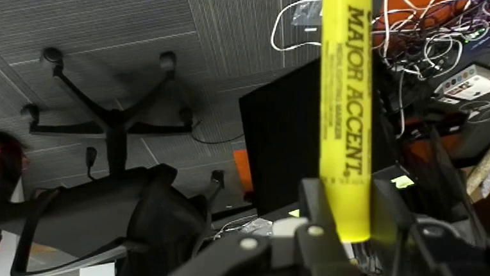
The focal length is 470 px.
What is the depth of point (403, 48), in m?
1.797
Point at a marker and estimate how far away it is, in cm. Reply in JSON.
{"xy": [347, 74], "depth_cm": 16.4}
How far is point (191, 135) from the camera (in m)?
2.153
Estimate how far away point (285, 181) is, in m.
1.692
